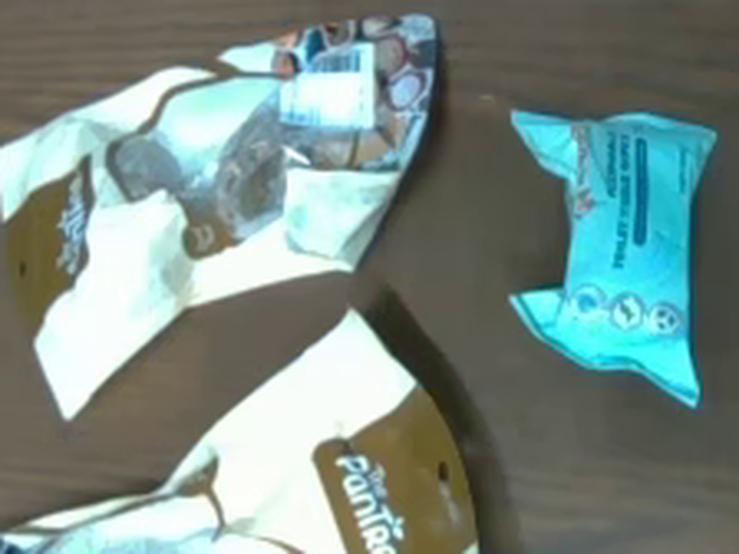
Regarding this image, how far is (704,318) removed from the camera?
1.417ft

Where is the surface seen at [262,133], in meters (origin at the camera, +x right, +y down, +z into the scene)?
(-0.044, -0.059, 0.471)

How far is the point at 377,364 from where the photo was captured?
0.424m

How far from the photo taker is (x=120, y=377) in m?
0.498

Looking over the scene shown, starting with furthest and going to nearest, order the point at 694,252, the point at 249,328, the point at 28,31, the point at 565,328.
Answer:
the point at 28,31
the point at 249,328
the point at 694,252
the point at 565,328

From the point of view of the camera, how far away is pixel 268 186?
46.3 centimetres

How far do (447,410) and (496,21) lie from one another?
0.610 feet

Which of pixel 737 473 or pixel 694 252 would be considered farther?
pixel 694 252

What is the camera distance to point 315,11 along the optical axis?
0.540 metres

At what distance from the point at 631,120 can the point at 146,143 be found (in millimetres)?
220

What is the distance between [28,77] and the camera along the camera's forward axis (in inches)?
22.61

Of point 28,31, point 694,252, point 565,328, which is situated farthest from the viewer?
point 28,31

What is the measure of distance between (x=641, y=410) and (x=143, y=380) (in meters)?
0.223

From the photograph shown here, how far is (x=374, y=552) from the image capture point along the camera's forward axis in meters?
0.412

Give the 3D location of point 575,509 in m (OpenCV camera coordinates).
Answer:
(0.083, 0.094, 0.419)

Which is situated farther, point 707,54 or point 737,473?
point 707,54

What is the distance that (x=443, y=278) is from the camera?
471 mm

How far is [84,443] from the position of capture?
49.2 cm

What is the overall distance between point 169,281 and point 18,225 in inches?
3.70

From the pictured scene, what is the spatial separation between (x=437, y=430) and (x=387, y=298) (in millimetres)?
87

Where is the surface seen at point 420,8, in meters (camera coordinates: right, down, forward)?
(0.026, -0.125, 0.524)

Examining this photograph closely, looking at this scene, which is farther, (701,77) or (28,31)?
(28,31)

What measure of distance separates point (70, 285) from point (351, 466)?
156mm
